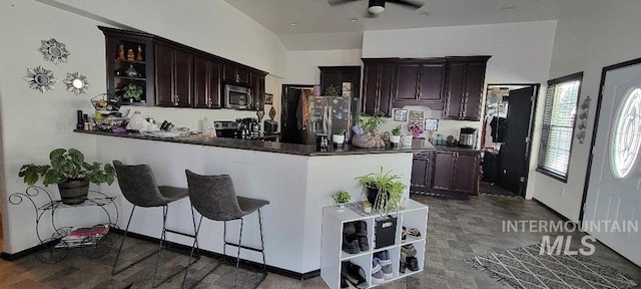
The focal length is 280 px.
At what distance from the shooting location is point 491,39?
196 inches

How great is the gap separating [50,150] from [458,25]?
5.99 metres

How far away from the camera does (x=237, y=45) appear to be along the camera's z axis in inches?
194

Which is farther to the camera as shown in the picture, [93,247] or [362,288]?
[93,247]

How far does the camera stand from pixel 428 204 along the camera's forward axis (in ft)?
15.2

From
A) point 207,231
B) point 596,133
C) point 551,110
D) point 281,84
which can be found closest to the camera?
point 207,231

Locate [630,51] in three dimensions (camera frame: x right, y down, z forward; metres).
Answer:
(3.38, -1.01, 3.07)

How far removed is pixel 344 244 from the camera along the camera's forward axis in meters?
2.25

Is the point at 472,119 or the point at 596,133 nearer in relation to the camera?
the point at 596,133

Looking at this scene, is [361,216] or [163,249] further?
[163,249]

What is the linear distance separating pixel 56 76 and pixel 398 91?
189 inches

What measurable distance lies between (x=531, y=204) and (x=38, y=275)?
20.9 feet

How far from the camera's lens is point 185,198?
271 cm

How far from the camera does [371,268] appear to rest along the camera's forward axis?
7.48 feet

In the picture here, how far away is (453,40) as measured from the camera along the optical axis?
5.14 metres

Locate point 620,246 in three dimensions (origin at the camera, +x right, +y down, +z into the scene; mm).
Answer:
(3212, 1089, 3014)

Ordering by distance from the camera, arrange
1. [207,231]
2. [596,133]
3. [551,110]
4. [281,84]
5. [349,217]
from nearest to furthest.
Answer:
[349,217] → [207,231] → [596,133] → [551,110] → [281,84]

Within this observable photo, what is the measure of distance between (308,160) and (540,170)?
15.2ft

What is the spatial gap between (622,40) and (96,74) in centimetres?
586

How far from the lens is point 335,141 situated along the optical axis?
264 centimetres

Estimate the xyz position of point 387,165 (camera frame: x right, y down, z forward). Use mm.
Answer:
(625, 193, 2643)

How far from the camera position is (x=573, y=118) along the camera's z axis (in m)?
4.08

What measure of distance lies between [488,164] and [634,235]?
3315 millimetres
